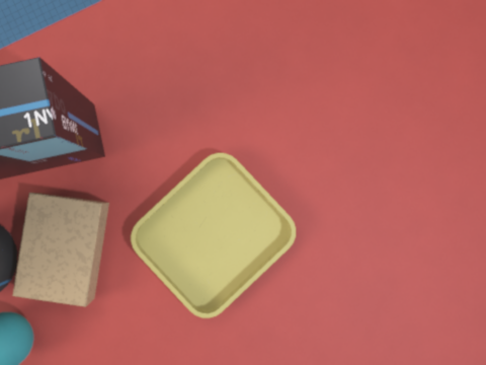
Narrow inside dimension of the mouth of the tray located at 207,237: 8.9cm
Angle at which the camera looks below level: 84°
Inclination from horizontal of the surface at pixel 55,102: 90°
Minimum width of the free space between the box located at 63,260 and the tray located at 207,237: 2.4cm
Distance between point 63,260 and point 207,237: 11.2cm
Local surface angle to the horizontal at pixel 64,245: 0°
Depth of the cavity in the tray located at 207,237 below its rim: 1.4cm
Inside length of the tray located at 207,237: 10.0cm
